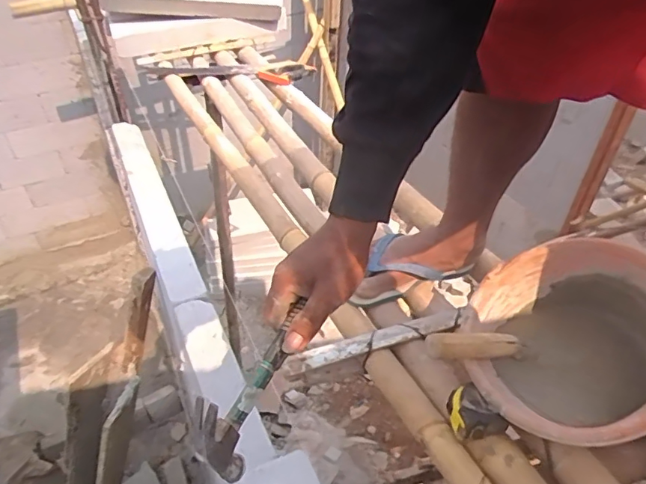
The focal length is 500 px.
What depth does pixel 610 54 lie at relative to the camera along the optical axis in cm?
52.9

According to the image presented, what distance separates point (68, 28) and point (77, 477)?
1.858m

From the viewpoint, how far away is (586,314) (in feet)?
2.385

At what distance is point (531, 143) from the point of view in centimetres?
65.7

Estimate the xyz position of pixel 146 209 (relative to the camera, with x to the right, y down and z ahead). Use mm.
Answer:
(-400, -74, 1106)

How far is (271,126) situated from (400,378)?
2.531ft

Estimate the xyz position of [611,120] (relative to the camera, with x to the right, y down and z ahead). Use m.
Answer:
(1.215, -0.514, 2.224)

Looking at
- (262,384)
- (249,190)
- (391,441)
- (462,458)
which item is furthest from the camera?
(391,441)

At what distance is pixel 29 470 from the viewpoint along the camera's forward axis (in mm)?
2096

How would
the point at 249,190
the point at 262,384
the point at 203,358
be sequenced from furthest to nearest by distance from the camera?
the point at 249,190, the point at 203,358, the point at 262,384

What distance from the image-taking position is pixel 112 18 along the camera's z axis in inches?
56.64

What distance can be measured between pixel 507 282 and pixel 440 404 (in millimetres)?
191

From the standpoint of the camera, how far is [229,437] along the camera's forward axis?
0.431m

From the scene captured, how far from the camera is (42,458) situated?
223.4cm

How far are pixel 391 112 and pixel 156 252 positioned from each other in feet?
2.294

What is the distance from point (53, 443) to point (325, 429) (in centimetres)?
136.4

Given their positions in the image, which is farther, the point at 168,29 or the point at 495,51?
the point at 168,29

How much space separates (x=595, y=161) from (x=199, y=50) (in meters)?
1.844

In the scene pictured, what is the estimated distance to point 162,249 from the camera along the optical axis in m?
0.992

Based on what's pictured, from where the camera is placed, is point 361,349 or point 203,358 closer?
point 361,349

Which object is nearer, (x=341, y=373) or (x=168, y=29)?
(x=341, y=373)

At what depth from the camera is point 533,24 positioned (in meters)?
0.485

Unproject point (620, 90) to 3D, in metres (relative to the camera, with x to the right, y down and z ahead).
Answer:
(0.327, -0.168, 0.581)
